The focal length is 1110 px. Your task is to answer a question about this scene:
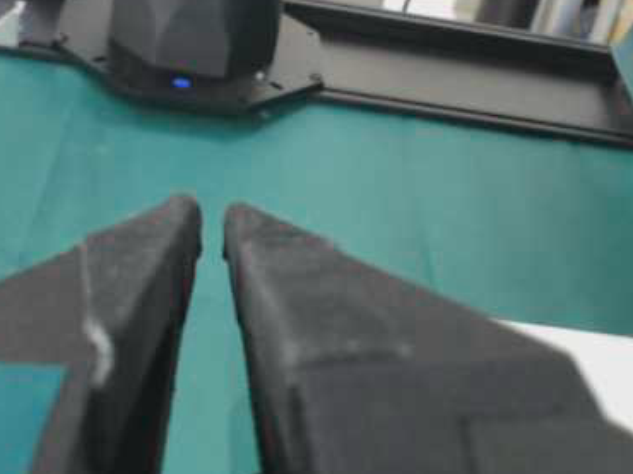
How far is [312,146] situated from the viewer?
840mm

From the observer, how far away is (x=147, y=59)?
86.4 cm

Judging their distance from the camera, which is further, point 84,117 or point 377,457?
point 84,117

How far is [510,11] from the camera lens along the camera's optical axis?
166.76 inches

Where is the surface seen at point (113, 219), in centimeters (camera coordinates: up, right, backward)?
(1.1, -12.8, -69.6)

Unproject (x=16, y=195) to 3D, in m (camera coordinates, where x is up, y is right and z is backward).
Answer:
(0.026, -0.190, -0.693)

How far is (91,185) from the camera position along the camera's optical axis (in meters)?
0.723

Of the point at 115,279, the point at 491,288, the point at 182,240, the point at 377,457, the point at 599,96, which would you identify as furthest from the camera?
the point at 599,96

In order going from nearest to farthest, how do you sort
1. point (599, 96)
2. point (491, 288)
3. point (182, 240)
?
point (182, 240)
point (491, 288)
point (599, 96)

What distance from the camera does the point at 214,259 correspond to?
25.71 inches

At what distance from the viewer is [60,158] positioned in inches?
29.32

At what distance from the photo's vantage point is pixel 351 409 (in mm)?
83

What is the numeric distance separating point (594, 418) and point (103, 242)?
6.1cm

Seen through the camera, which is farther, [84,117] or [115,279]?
[84,117]

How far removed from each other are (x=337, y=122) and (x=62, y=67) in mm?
222

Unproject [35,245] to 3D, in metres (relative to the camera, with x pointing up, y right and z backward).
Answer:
(-0.005, -0.167, -0.651)

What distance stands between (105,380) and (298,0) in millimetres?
1013

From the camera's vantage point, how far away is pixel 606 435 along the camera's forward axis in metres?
0.082

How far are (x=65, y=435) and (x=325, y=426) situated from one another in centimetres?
1.9

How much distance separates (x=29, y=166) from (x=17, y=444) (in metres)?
0.673

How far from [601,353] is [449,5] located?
115.3 centimetres

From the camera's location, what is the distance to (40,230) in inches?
26.24

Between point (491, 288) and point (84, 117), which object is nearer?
point (491, 288)
